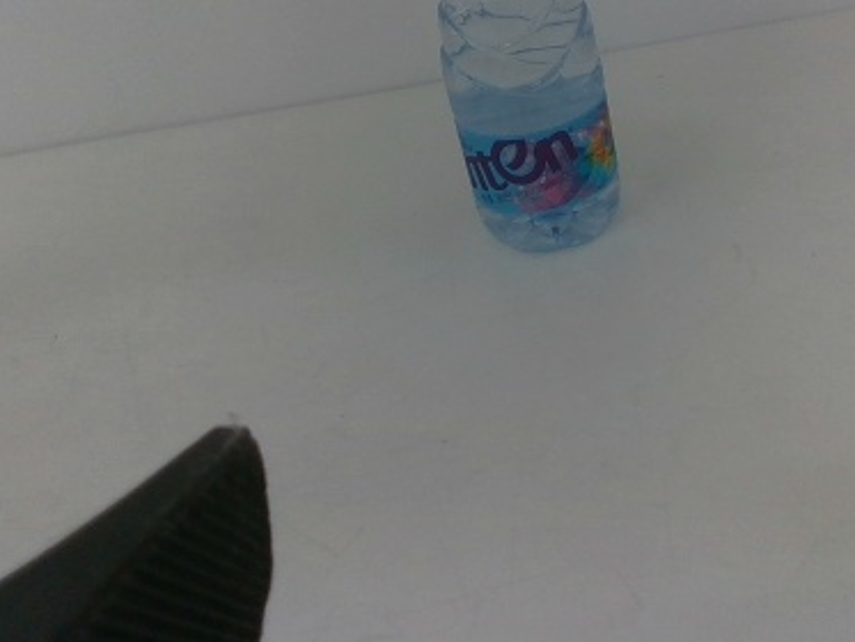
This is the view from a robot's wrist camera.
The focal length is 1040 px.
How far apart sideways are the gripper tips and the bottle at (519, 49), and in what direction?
left 1.1 centimetres
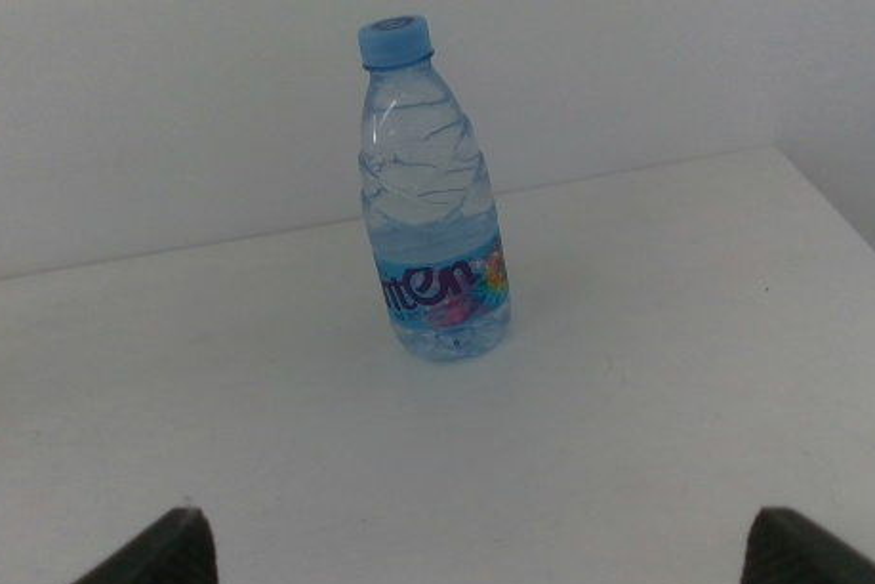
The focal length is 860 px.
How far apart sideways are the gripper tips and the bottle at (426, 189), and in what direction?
left 1.1 centimetres
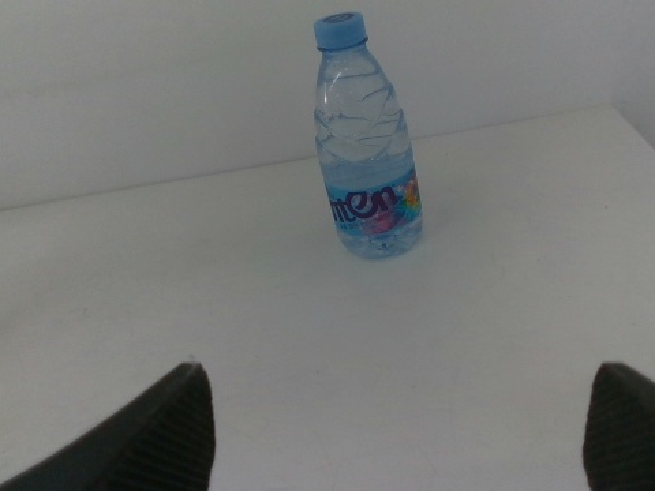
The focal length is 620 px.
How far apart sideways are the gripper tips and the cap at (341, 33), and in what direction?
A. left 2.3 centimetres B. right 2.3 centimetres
A. left 2.3 centimetres
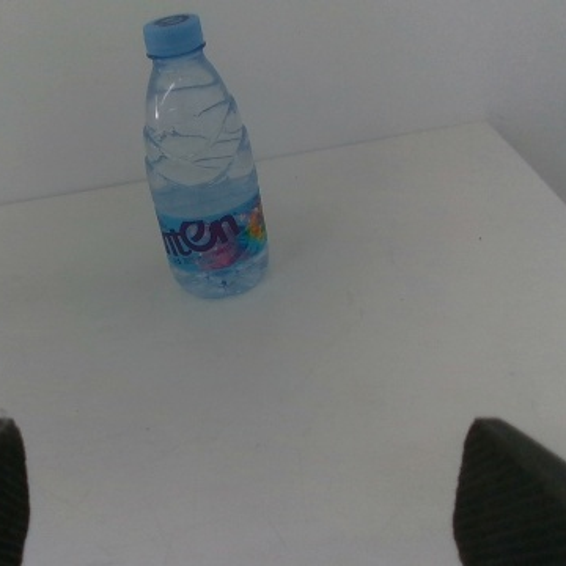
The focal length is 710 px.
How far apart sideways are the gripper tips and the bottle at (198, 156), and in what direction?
left 1.1 centimetres
